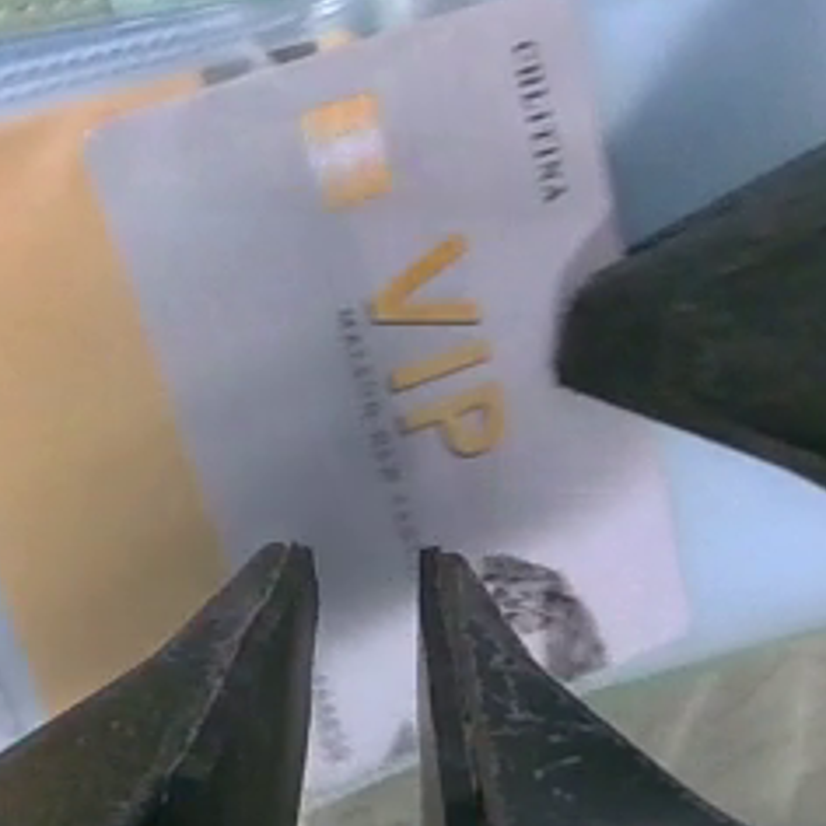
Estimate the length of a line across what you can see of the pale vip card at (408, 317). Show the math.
Real span ≈ 7.2 cm
Endpoints: (322, 58), (504, 606)
Span in the image = sqrt((504 - 322)^2 + (606 - 58)^2) = 577 px
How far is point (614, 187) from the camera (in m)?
0.169
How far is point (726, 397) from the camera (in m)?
0.152
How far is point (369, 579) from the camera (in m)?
0.170
